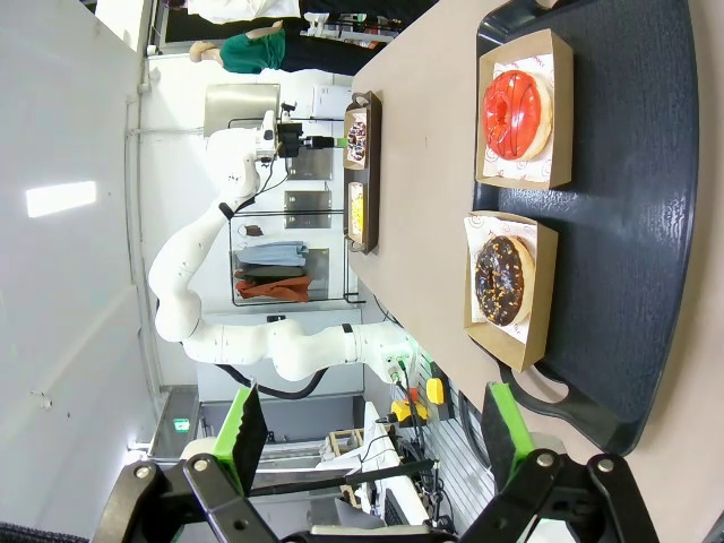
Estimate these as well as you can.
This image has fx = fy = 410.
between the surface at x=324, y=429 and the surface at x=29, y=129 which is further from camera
the surface at x=324, y=429
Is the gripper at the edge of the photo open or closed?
The gripper is open.
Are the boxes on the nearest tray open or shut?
The boxes on the nearest tray are open.
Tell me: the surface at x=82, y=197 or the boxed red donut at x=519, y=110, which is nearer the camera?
the boxed red donut at x=519, y=110
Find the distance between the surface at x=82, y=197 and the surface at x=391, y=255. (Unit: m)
2.85 m
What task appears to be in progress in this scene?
Handling boxed donuts on trays
